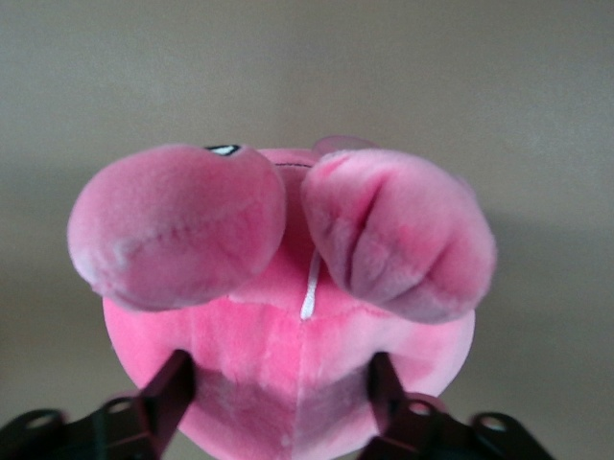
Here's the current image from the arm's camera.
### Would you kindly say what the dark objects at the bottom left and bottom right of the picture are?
They appear to be the black fingers of a gripper.

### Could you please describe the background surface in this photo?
A plain, greyish-beige surface

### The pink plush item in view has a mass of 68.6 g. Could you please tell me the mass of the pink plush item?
The pink plush item has a mass of 68.6 g.

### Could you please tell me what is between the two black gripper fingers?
A pink plush toy

### For this image, determine the depth of pixel (337, 320). Reply in plain English.
Maybe 12 cm.

